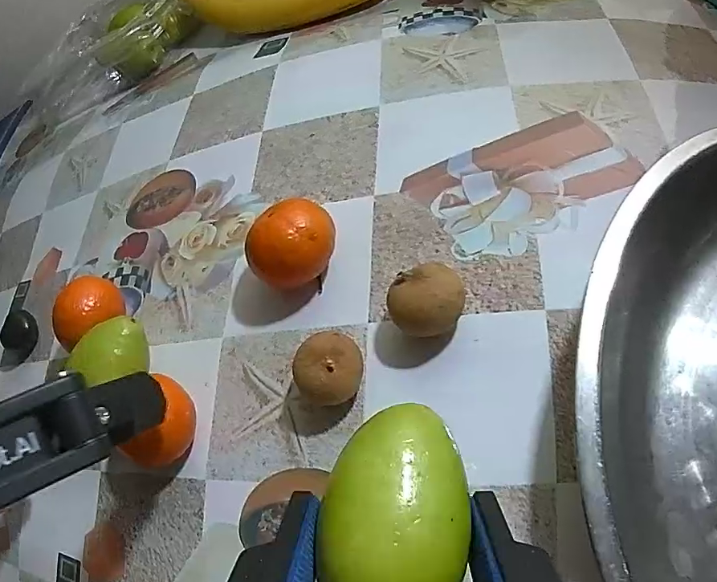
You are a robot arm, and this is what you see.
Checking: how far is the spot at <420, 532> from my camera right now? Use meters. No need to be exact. Around 0.09 m
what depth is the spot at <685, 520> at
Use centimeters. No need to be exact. Around 12 cm
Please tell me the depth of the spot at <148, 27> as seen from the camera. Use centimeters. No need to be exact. Around 33 cm
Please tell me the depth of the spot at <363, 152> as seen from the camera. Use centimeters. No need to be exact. Around 23 cm
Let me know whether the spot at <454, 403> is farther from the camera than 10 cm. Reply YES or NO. YES
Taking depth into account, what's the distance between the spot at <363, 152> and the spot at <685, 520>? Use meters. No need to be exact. Around 0.20 m
